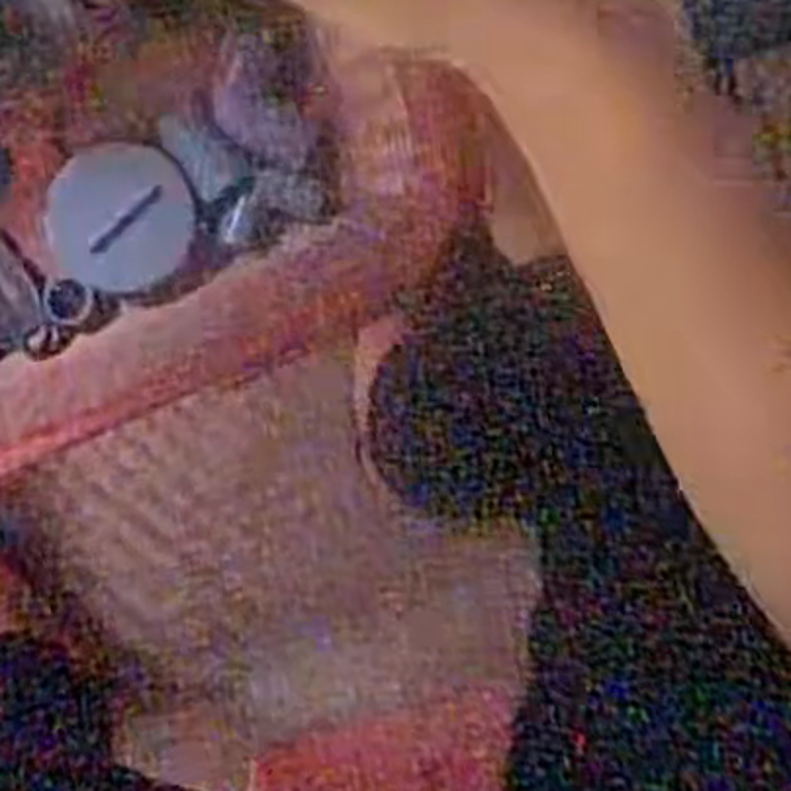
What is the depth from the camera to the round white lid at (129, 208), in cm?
85.4
